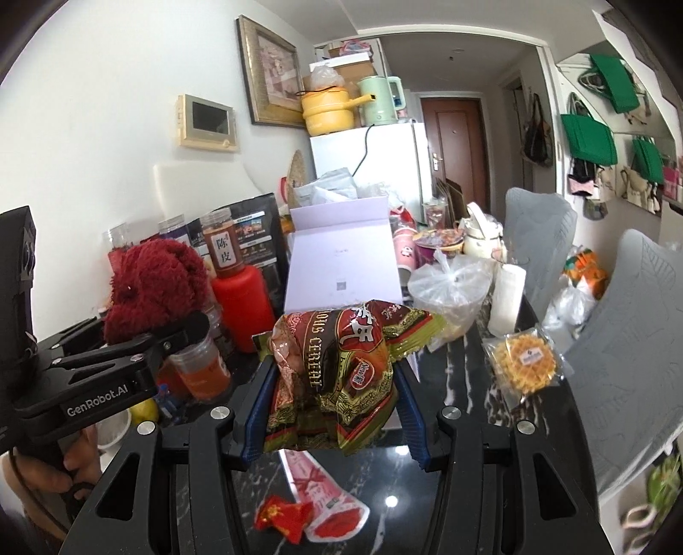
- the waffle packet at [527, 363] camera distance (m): 0.276
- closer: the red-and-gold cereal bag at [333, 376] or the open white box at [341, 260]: red-and-gold cereal bag
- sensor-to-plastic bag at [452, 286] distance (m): 0.401
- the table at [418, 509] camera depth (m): 0.195
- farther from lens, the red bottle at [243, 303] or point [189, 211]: point [189, 211]
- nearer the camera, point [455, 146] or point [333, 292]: point [333, 292]
